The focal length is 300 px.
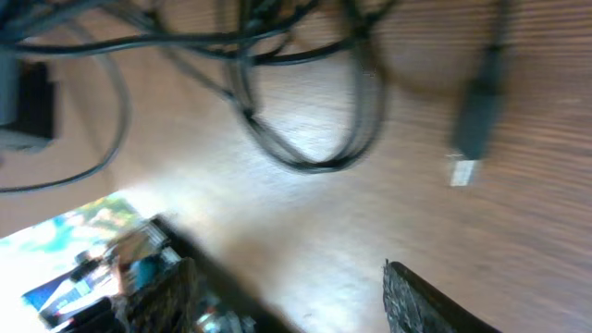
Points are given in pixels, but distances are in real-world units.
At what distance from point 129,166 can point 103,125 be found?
10.7 centimetres

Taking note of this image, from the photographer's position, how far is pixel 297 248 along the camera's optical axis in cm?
23.9

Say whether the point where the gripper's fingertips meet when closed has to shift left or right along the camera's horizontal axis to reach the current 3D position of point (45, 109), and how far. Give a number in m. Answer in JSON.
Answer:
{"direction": "left", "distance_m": 0.151}

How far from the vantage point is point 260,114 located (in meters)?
0.203

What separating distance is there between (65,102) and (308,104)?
0.778 m

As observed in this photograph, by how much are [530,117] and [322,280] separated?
17.8cm

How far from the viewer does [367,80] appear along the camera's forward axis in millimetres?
135

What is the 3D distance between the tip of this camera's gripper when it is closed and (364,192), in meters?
0.082

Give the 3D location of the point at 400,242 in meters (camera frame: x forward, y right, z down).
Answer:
(0.160, 0.057, 0.041)

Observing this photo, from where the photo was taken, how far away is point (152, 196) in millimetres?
519

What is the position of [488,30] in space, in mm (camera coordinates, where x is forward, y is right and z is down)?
(97, 63, -44)

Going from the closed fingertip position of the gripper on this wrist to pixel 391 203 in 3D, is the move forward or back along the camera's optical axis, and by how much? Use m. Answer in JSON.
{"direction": "forward", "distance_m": 0.059}

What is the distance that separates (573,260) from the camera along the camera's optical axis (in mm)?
106

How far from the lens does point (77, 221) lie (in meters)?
2.098

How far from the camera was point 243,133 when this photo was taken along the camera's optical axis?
0.749 feet

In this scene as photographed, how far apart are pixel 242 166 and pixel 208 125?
0.165 ft

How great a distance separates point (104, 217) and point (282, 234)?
8.004 ft

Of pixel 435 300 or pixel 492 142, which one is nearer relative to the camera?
pixel 435 300

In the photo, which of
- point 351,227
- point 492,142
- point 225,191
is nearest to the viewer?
point 492,142

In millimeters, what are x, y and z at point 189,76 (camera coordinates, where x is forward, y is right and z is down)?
(253, -88, -76)

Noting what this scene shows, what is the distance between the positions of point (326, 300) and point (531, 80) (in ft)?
0.664

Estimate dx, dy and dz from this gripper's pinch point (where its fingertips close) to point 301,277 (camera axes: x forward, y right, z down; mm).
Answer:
(158, 7, 59)

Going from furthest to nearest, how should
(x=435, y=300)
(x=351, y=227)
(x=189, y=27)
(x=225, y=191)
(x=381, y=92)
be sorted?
(x=225, y=191) > (x=189, y=27) > (x=351, y=227) > (x=381, y=92) > (x=435, y=300)

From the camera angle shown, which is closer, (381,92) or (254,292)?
(381,92)

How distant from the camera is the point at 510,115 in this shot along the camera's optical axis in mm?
102

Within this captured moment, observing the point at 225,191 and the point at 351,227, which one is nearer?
the point at 351,227

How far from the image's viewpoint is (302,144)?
18.5 cm
